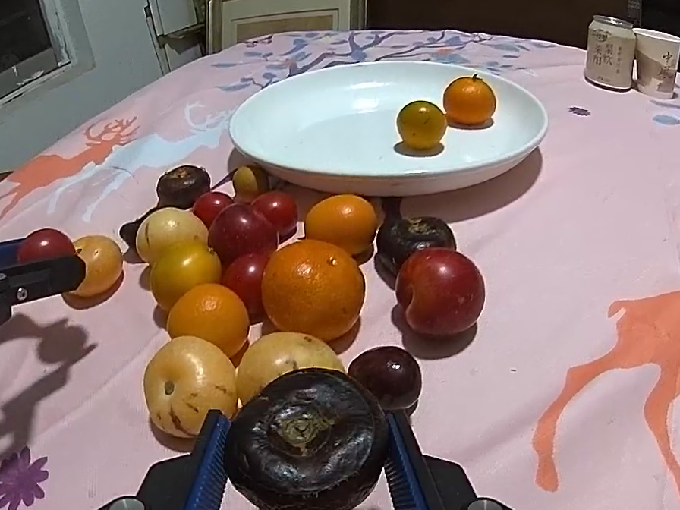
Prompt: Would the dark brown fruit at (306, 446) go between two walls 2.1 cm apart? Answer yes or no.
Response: no

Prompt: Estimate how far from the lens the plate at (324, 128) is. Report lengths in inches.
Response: I'd say 15.5 in.

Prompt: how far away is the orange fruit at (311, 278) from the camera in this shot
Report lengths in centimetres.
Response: Maybe 20.0 cm.

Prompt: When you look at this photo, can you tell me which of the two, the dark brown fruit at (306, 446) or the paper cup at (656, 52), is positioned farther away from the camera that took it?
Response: The paper cup lies farther out.

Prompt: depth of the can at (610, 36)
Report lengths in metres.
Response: Estimated at 0.408 m.

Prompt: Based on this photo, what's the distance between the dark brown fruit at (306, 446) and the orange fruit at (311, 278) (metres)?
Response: It's about 0.102 m.

